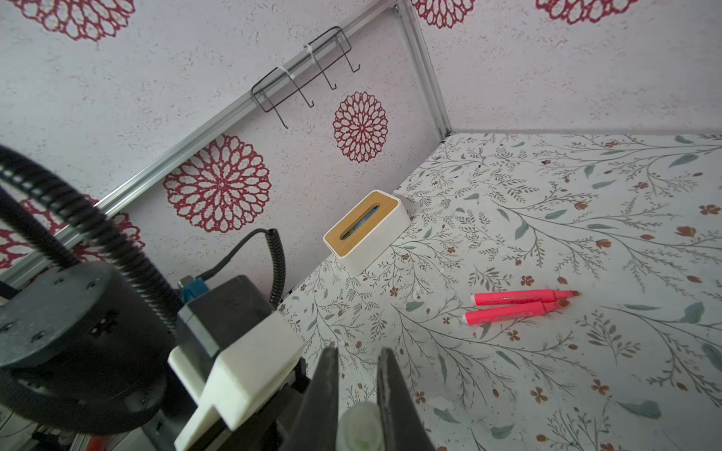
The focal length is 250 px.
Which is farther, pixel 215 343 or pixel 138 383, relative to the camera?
pixel 138 383

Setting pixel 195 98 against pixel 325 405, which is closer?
pixel 325 405

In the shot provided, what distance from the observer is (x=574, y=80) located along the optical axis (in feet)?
1.58

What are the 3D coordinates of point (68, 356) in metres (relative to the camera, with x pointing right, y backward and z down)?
(-0.142, -0.123, 0.063)

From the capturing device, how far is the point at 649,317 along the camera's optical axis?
0.875 ft

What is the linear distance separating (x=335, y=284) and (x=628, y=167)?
54.2 centimetres

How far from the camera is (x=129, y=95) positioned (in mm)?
450

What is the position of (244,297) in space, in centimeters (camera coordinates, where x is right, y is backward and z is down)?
(-5.1, -11.2, 3.2)

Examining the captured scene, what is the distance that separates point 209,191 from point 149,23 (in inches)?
11.36

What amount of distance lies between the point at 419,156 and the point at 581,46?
0.43m

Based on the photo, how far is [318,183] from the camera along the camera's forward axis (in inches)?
26.34

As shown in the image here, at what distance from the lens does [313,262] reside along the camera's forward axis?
0.72m

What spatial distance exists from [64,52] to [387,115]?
0.64 metres

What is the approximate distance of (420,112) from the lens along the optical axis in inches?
30.29

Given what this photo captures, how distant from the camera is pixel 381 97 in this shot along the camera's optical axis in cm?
69.2

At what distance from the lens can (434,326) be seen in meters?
0.38

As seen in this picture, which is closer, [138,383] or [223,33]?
[138,383]
